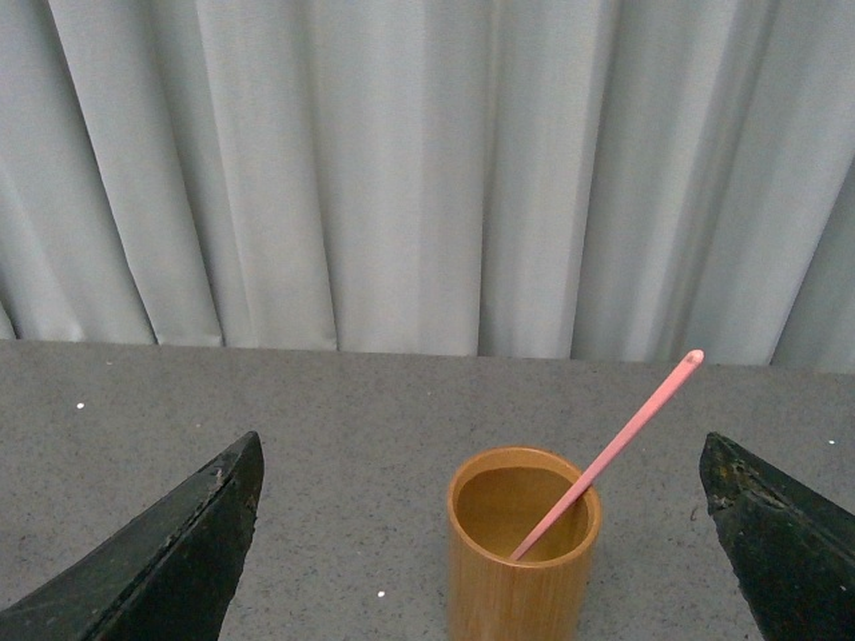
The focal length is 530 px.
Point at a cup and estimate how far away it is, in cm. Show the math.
Pixel: (502, 600)
Edges: (450, 544), (593, 544)
Size in pixels = 593 - 450 = 143 px
Physical size ≈ 7.3 cm
Distance = focal length × physical size / size in pixels = 530 × 7.3 / 143 = 27.1 cm
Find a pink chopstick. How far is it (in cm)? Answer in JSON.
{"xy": [692, 359], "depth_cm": 25.0}
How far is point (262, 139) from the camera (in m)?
0.509
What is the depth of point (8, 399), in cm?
56.4
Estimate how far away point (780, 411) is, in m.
0.551
